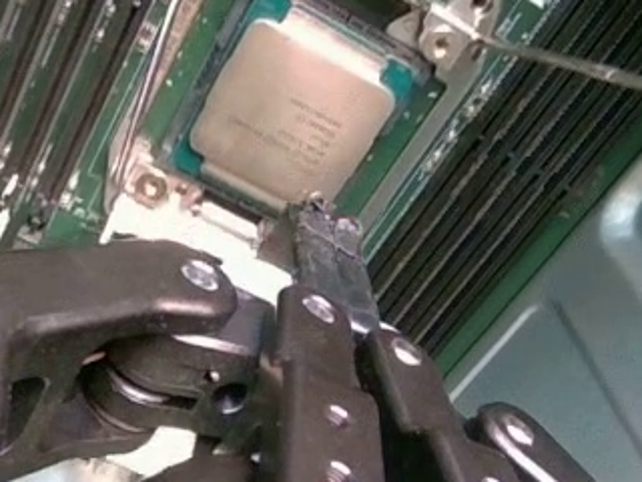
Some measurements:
Quick check: how far is the surface at (221, 470) from the cpu located at (291, 129) in cm? Digits only. 13.6
Which has the larger distance to the camera, the surface at (111, 450) or the cpu located at (291, 129)? cpu located at (291, 129)
Quick check: how far is the surface at (111, 450) from the surface at (380, 157) in cm? Digits only. 13.6
For this image, determine the depth of the surface at (317, 195). Measure in cm. Digits only. 21.8
